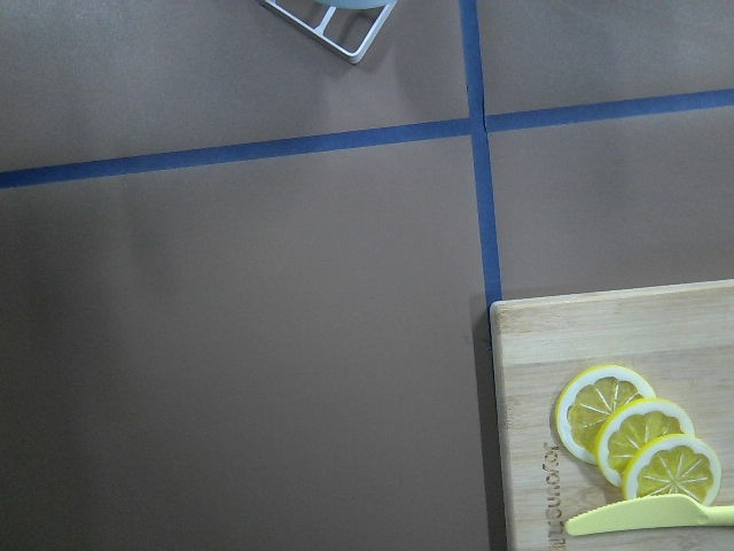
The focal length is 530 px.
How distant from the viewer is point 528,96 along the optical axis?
0.316 meters

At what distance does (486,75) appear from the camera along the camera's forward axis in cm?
31.5

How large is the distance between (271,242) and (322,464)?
14.1 cm

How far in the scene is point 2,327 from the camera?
1.090 feet

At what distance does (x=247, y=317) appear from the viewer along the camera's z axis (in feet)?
1.078

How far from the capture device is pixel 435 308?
1.067ft

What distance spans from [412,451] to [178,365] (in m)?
0.155

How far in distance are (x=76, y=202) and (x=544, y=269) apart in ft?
0.944

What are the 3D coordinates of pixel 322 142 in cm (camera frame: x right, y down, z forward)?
(-2.7, -8.2, 32.1)

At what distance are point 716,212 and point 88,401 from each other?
40.1cm

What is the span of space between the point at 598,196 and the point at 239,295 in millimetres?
225

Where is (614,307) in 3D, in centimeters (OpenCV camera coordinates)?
(14.3, 1.7, 31.0)

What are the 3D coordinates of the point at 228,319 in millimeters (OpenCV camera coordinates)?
(-85, 25, 329)

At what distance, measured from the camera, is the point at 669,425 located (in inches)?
12.10

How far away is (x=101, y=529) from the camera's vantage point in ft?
1.114

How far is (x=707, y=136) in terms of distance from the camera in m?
0.315

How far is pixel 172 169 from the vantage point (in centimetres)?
32.3

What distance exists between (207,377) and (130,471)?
0.079m
